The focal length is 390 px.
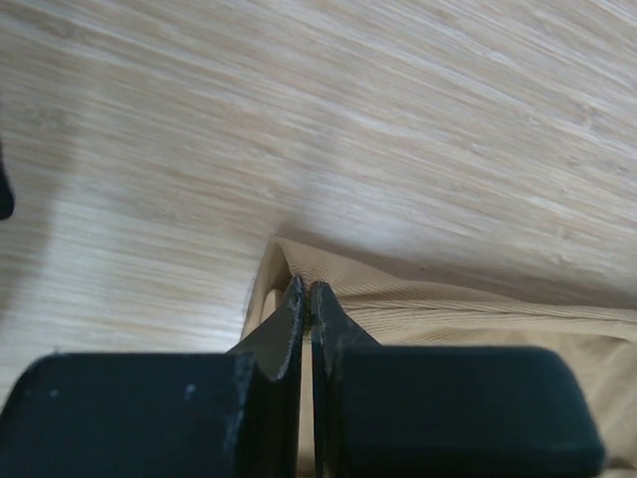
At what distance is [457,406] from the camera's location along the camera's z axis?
1.24 inches

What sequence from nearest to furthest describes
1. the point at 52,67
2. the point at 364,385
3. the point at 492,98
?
the point at 364,385, the point at 52,67, the point at 492,98

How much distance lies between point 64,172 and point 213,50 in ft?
0.27

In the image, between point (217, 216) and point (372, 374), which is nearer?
point (372, 374)

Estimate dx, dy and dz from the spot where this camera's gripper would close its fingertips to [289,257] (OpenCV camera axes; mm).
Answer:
(-11, -10, 41)

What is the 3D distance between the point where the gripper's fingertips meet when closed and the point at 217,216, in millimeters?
62

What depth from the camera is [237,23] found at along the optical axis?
0.539 feet

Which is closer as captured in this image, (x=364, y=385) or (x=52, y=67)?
(x=364, y=385)

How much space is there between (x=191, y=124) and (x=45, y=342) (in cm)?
11.9

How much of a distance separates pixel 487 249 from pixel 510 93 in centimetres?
8.4

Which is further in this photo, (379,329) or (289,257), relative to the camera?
(379,329)

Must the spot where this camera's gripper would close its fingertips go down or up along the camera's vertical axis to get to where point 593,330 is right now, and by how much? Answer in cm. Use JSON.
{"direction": "down", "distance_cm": 3.8}

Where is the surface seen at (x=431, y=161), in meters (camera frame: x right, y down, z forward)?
(0.058, -0.041, 0.201)

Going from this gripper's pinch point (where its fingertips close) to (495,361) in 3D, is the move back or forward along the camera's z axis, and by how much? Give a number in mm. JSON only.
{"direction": "back", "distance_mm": 115}

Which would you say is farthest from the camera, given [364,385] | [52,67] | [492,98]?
[492,98]

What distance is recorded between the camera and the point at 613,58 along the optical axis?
0.21 m

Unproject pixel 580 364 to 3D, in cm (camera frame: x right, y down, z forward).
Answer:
(17.7, 8.4, 26.2)

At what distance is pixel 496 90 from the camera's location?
0.20m

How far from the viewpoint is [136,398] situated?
1.24 inches

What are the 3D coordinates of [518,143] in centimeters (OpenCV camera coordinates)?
(10.8, -5.3, 21.0)

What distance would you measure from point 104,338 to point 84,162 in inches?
3.19

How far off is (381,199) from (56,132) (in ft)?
0.48

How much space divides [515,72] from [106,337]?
24.2cm

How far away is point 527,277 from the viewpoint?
234 millimetres

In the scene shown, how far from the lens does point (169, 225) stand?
0.18m

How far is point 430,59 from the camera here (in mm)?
188

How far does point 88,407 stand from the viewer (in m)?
0.03
